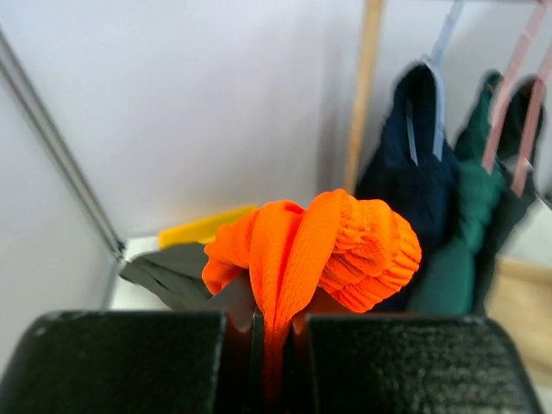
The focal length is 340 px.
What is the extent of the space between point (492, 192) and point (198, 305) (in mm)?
496

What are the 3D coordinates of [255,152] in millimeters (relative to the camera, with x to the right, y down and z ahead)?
(-38, -115, 714)

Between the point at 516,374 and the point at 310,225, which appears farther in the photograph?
the point at 310,225

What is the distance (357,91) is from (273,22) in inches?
8.34

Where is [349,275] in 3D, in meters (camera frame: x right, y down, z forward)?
(0.028, 0.026, 0.125)

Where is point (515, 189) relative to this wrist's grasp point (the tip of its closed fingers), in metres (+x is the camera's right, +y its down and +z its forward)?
(0.222, -0.033, 0.149)

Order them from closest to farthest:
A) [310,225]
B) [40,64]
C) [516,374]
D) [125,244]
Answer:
[516,374] < [310,225] < [40,64] < [125,244]

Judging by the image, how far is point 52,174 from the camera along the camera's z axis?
2.064ft

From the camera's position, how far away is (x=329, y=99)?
64.5 cm

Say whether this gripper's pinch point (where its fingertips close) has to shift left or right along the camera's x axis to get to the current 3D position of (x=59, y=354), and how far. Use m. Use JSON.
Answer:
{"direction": "left", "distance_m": 0.018}

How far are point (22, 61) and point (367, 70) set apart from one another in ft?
1.79

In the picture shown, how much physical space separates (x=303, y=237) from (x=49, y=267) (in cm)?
64.9

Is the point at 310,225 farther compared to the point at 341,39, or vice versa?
the point at 341,39

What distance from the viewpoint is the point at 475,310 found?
1.014 feet

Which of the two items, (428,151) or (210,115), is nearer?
(428,151)

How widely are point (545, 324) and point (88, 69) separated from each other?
94.6 centimetres

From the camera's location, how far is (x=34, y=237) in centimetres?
56.1

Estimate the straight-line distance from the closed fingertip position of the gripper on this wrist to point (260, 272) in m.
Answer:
0.06

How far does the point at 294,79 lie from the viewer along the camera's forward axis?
61.1 centimetres

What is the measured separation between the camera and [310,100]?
64.2 centimetres

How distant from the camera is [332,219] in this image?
3.96 inches

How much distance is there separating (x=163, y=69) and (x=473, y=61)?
56.9 cm

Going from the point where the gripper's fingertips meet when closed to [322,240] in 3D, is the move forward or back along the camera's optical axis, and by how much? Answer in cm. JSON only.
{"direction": "back", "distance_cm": 5.5}

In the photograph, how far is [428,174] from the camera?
13.46 inches

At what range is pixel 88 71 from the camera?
1.856 feet

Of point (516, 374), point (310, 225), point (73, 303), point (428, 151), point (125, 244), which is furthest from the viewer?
point (125, 244)

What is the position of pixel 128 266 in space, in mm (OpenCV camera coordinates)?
(-284, 117, 652)
